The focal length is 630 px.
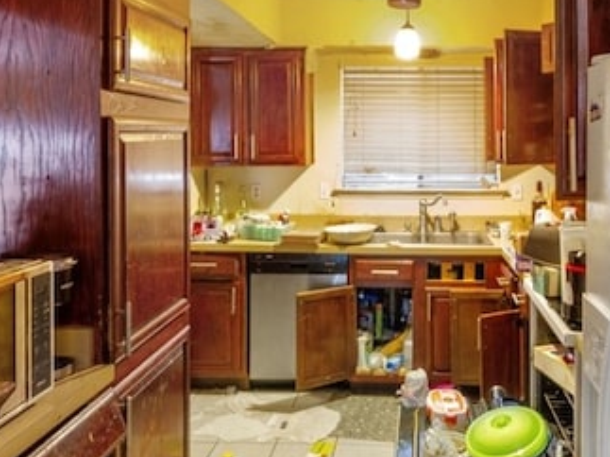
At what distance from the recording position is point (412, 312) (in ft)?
12.3

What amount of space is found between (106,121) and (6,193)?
1.14 feet

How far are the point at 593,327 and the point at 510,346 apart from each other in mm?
1723

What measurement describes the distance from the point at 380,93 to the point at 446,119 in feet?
1.63

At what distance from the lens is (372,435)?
10.9 ft

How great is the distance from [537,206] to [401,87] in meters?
1.24

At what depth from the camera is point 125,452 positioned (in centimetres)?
201

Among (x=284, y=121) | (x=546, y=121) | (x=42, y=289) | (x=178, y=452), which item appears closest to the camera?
(x=42, y=289)

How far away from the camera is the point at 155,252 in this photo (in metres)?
2.18

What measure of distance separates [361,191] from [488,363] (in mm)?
1757

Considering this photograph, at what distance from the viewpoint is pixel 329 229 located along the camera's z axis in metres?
4.01

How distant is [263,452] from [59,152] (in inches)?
75.9

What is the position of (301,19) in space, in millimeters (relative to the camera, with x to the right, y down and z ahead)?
(-19, -1415, 4221)

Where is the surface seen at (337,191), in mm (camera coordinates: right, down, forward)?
(235, -263, 4420)

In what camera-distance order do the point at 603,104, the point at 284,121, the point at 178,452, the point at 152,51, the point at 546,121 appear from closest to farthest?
the point at 603,104 < the point at 152,51 < the point at 178,452 < the point at 546,121 < the point at 284,121

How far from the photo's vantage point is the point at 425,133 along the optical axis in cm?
430

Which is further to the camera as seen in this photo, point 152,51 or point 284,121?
point 284,121

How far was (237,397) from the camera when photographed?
386 cm

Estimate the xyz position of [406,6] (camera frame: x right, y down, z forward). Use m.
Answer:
(0.48, -1.04, 2.87)

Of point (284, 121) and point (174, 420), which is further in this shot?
point (284, 121)

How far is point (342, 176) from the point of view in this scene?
14.5 feet

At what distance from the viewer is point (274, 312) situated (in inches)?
152
